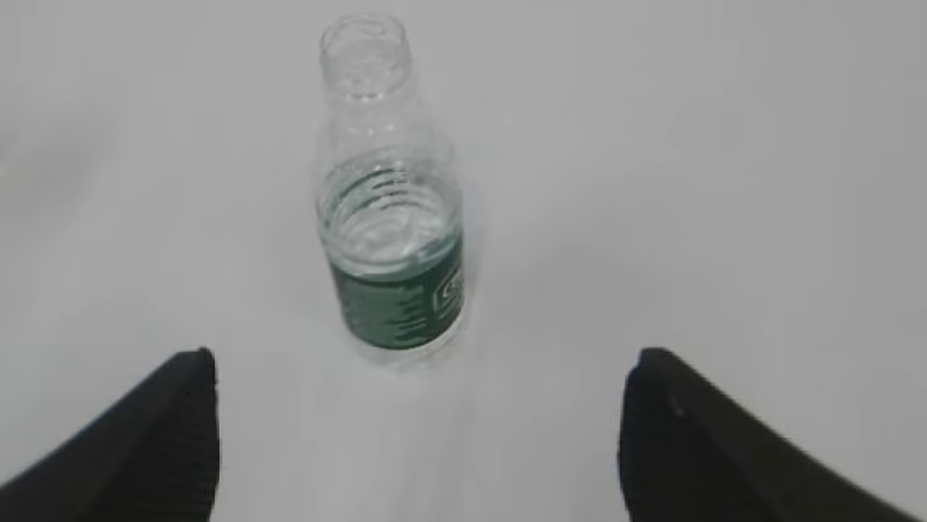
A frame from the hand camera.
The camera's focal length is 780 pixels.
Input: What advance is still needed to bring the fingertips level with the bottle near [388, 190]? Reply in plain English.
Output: Counting only the direction the gripper points, the bottle near [388, 190] is ahead of the jaw tips by 17.1 cm.
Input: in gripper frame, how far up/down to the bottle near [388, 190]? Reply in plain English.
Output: The up/down offset of the bottle near [388, 190] from the tool axis, in the gripper's own frame, is 4.0 cm down.
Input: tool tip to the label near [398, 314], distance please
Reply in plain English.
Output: The straight-line distance between the gripper tips and the label near [398, 314] is 20.8 cm.
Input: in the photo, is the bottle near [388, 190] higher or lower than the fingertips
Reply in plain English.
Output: In the photo, the bottle near [388, 190] appears higher than the fingertips.
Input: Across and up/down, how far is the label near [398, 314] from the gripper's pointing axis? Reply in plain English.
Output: To center the label near [398, 314] on the tool axis, the gripper moves 0.4 cm left and 10.1 cm down.
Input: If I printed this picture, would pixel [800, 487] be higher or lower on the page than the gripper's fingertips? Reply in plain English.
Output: In the picture, pixel [800, 487] appears lower than the gripper's fingertips.
